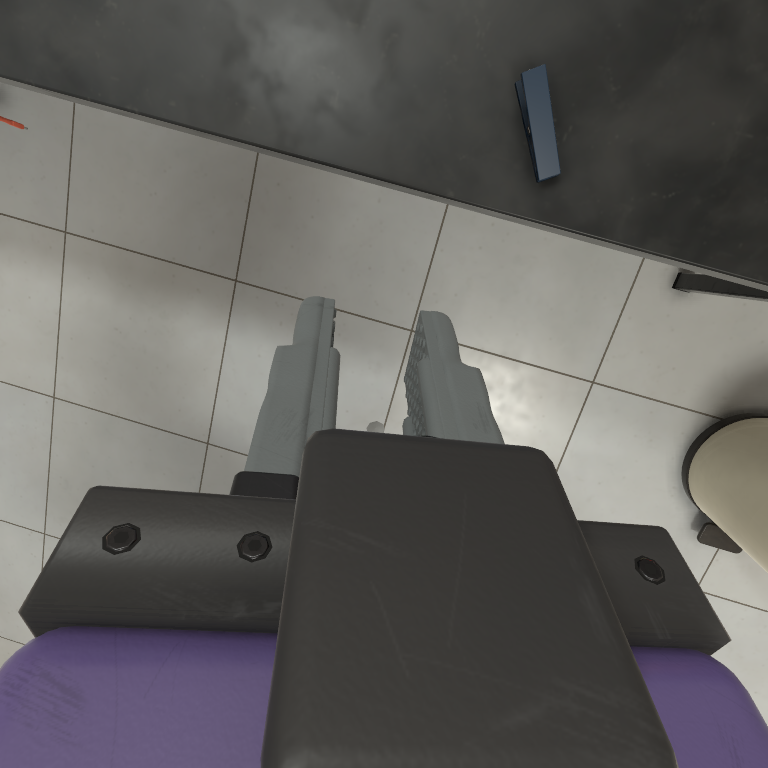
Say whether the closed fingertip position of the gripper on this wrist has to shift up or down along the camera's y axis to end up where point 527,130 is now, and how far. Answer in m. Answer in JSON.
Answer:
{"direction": "up", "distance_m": 0.099}

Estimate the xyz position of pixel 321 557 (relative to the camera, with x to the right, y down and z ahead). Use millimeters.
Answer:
(-6, 16, 43)

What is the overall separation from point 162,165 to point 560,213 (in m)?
0.99

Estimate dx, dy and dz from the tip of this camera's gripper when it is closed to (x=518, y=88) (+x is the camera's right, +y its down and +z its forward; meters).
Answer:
(0.064, -0.118, 0.052)

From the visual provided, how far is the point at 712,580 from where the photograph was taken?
1.06 meters

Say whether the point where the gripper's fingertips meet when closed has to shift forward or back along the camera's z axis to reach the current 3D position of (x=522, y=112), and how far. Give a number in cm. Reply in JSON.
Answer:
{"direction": "forward", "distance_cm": 5.5}

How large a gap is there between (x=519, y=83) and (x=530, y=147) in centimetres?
2.7

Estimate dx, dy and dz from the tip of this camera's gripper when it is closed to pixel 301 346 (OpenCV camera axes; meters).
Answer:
(-0.018, 0.005, -0.035)

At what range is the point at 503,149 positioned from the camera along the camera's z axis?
0.22m

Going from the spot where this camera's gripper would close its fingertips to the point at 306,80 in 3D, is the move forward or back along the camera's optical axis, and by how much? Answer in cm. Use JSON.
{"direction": "forward", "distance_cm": 6.4}

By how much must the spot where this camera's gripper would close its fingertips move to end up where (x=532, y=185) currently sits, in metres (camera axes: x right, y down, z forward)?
(0.074, -0.079, 0.064)

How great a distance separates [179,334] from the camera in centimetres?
106.0

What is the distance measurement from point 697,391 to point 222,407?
40.62 inches

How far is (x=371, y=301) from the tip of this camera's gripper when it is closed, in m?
0.85

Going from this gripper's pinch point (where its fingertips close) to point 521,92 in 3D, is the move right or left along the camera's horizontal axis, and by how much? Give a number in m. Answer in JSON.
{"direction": "right", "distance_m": 0.066}

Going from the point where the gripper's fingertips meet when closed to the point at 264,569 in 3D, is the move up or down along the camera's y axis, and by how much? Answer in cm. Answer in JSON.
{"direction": "down", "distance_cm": 4.0}

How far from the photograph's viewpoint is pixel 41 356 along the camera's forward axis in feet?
3.65

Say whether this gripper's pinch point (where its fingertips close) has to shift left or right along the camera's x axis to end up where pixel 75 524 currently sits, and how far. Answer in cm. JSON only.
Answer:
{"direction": "left", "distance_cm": 3.8}

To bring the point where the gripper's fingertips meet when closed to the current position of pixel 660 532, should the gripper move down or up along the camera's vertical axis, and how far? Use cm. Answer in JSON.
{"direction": "down", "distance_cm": 4.0}

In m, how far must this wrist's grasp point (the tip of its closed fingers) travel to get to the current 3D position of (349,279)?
0.86
